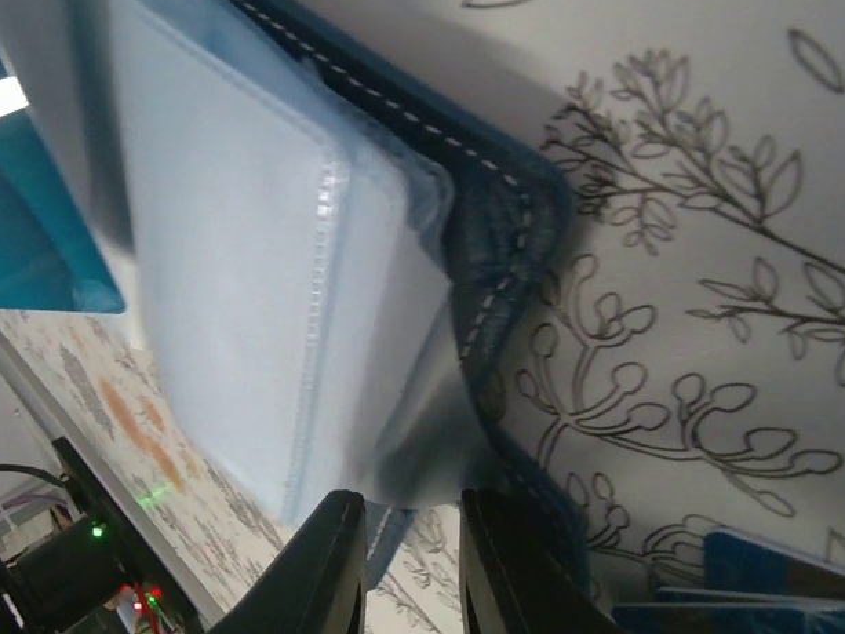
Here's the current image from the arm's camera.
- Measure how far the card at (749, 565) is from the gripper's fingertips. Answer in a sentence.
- That's about 1.8 inches.
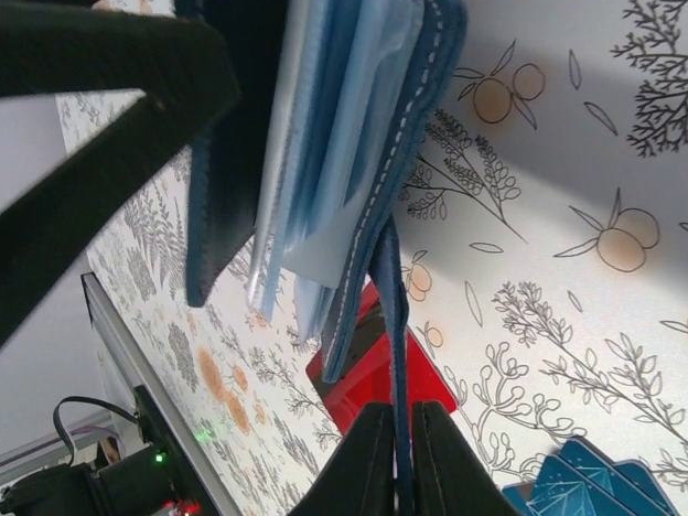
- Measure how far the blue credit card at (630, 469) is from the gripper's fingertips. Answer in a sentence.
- That's about 2.4 inches.
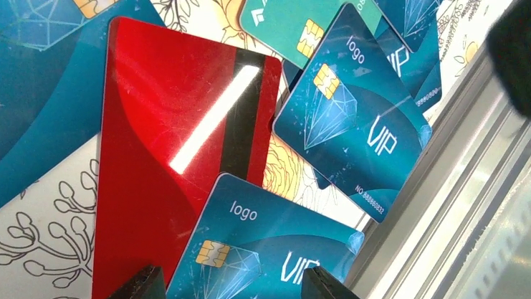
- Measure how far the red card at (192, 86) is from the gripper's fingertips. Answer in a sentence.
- That's about 2.4 inches.
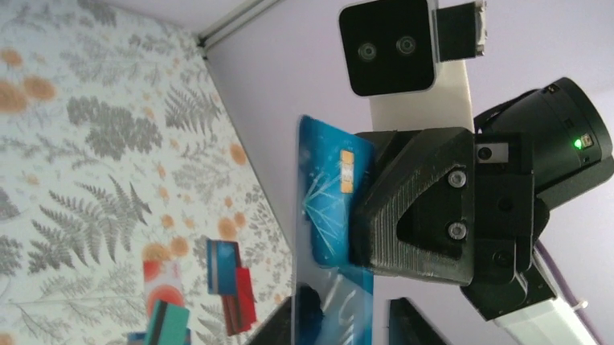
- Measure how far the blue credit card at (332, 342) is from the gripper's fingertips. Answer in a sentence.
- That's about 0.4 inches.
